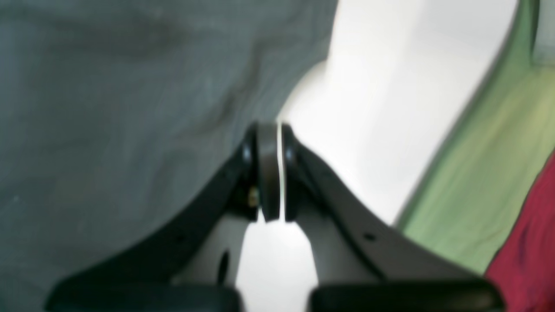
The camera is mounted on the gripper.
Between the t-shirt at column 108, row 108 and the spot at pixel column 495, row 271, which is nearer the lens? The t-shirt at column 108, row 108
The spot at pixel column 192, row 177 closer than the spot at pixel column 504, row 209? Yes
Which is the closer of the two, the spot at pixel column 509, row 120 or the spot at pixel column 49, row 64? The spot at pixel column 49, row 64
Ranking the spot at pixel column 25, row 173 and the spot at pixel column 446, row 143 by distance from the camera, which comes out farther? The spot at pixel column 446, row 143
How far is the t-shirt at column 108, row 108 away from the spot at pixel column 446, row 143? 31.8 cm
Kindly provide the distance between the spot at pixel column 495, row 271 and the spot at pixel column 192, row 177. 43.9 cm
